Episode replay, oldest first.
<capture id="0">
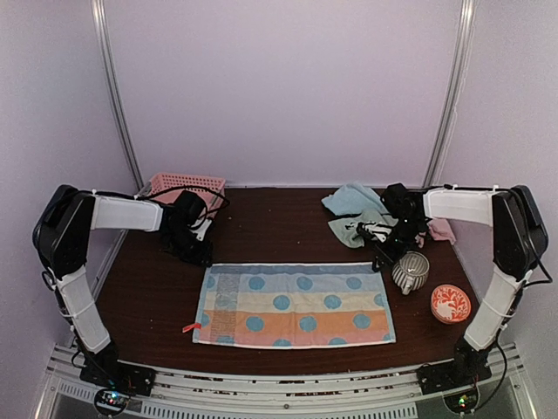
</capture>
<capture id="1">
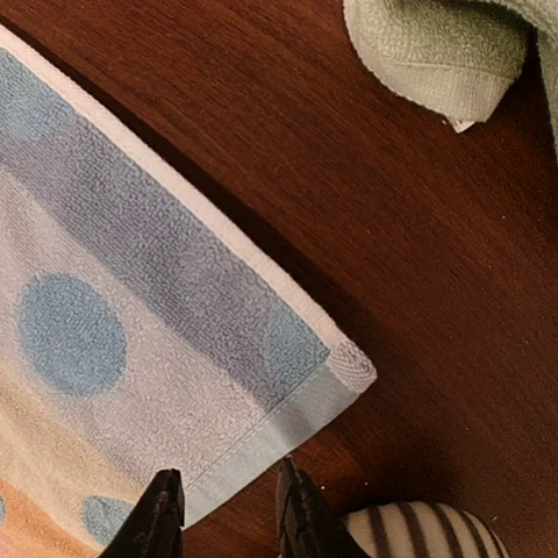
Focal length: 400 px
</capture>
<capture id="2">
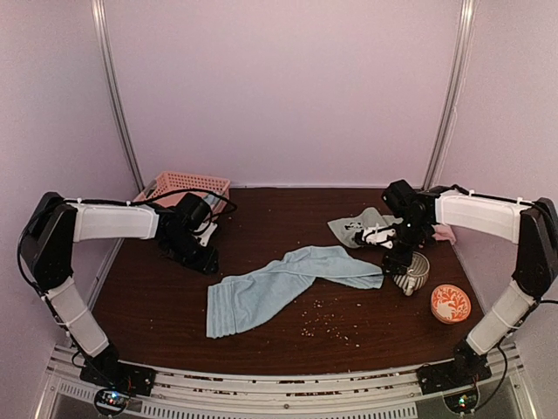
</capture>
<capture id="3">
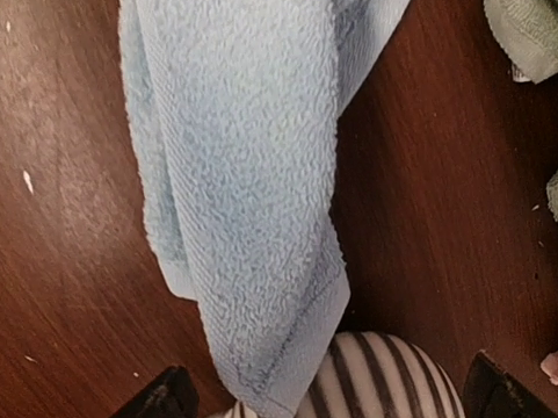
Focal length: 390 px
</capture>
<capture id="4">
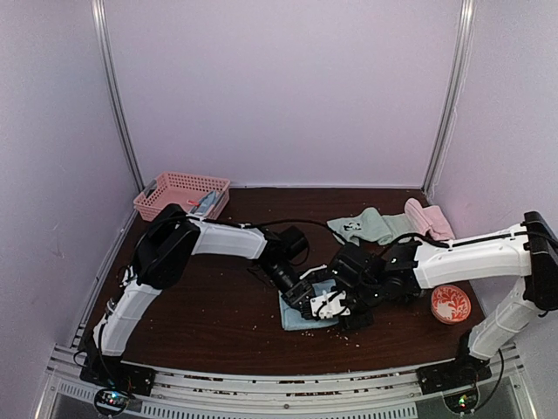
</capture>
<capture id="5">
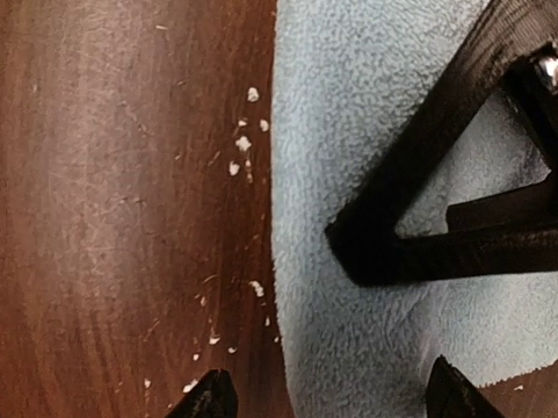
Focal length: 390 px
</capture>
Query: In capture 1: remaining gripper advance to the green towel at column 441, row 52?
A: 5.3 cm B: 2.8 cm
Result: B
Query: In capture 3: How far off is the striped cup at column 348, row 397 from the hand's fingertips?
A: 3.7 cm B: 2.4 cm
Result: A
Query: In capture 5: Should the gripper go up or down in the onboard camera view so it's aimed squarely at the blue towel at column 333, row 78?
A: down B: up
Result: B
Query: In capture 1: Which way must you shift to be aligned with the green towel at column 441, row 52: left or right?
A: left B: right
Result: B
